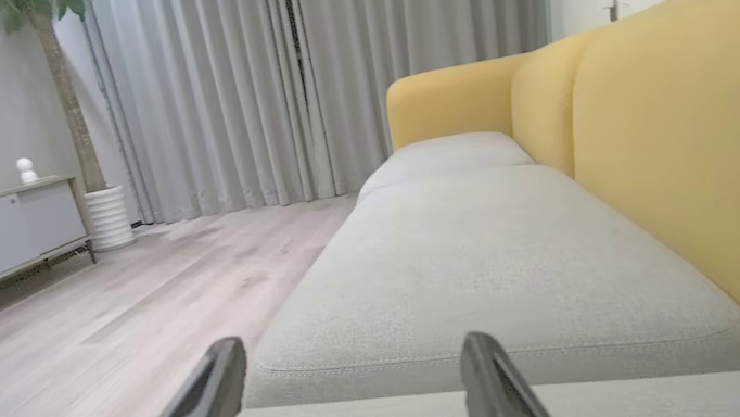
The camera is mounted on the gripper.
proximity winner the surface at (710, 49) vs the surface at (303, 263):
The surface at (710, 49)
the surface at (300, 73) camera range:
370 centimeters
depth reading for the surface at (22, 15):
316 centimeters
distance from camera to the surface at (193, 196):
395 centimeters
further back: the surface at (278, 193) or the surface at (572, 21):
The surface at (278, 193)
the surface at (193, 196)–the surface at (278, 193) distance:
65 centimeters
